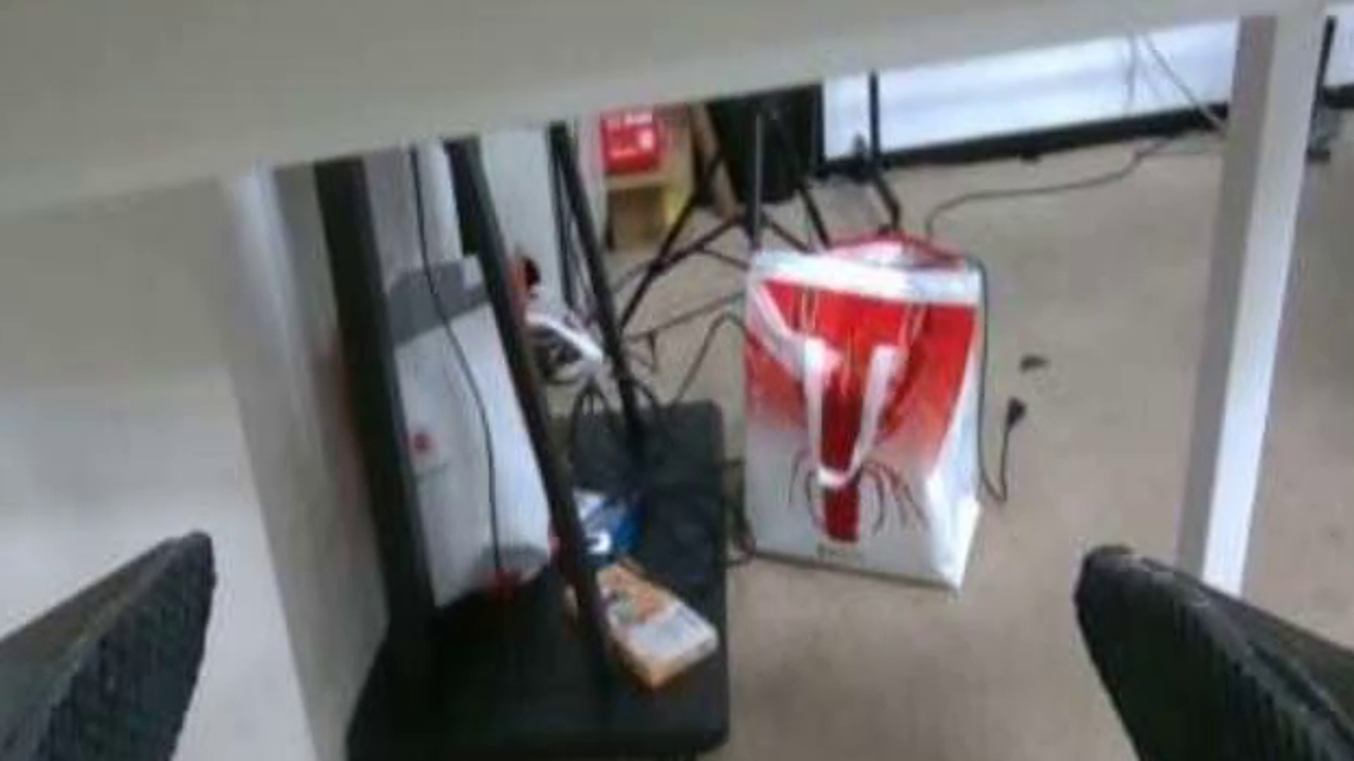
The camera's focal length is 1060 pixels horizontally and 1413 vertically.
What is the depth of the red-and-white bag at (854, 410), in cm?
128.4
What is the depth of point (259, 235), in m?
0.976
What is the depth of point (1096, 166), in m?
2.530
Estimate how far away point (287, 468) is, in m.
1.025
